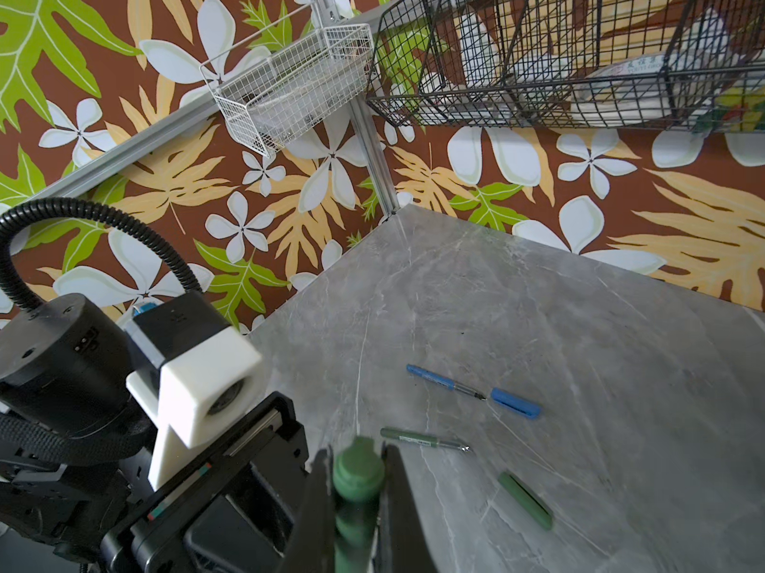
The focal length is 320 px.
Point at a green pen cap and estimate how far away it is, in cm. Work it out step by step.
Pixel: (359, 472)
Edges: (332, 468), (384, 471)
Apparent size = √((384 - 332)² + (471 - 468)²) = 52 px
Real size ≈ 1.2 cm
Distance = focal length · real size / apparent size = 320 · 1.2 / 52 = 7.4 cm
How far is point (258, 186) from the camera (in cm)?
70.5
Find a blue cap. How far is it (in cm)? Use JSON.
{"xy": [515, 403], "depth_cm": 40.8}
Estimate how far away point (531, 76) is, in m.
0.41
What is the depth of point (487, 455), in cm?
39.0
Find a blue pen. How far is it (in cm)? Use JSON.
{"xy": [440, 380], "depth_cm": 47.2}
